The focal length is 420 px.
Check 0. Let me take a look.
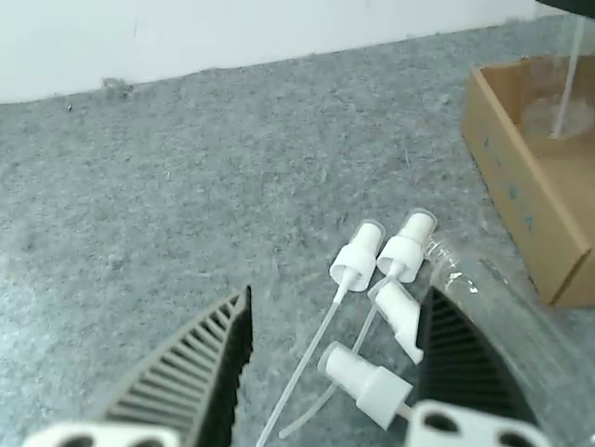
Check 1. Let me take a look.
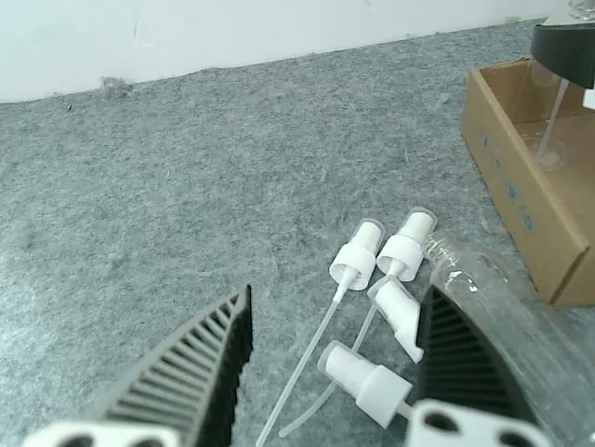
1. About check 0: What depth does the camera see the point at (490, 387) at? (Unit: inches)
3 in
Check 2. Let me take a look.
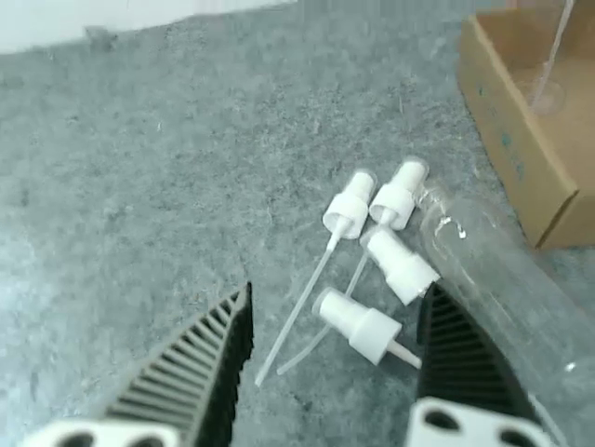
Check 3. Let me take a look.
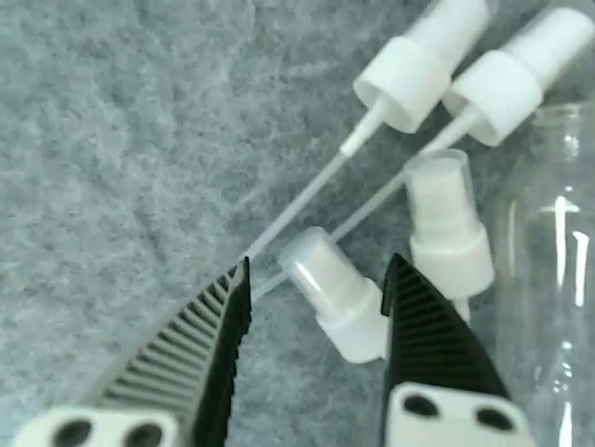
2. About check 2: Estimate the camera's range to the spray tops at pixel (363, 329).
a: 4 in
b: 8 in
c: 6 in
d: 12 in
b
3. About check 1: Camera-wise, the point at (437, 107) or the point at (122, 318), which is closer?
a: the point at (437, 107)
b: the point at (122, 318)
b
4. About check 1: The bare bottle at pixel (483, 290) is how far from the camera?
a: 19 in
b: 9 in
b
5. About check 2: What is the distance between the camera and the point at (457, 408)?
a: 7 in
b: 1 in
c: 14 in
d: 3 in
d
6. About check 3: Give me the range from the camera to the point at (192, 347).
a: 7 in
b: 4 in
b
